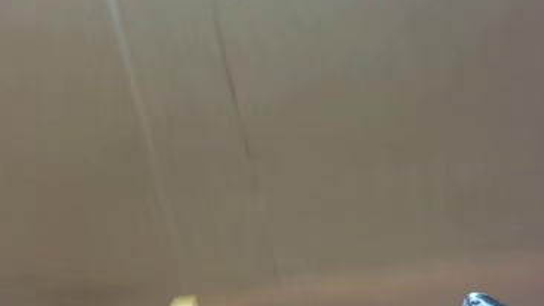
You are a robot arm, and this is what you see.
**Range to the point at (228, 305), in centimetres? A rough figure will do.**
64 centimetres

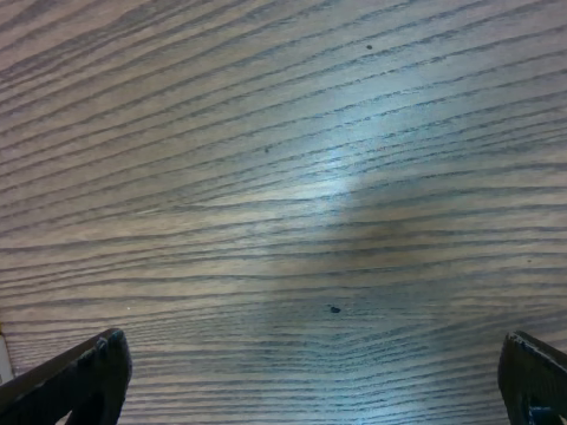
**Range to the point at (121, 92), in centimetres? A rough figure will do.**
20 centimetres

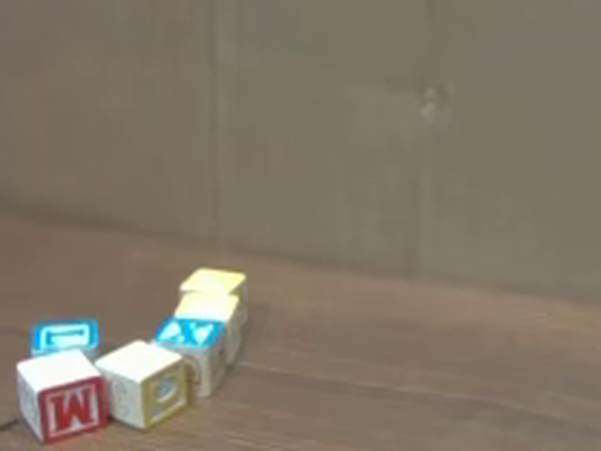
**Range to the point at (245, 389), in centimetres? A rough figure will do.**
51 centimetres

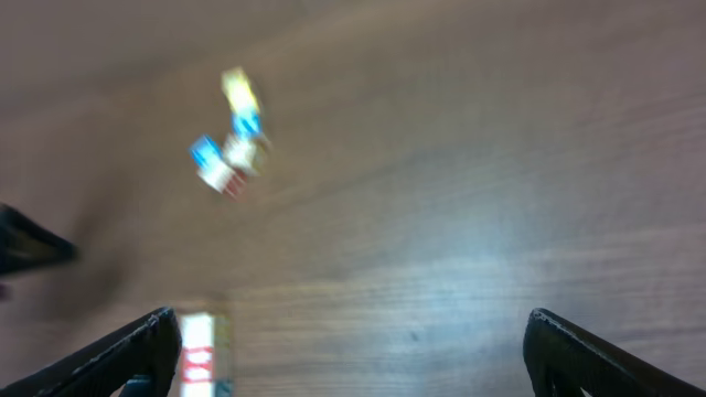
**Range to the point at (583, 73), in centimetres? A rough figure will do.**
35 centimetres

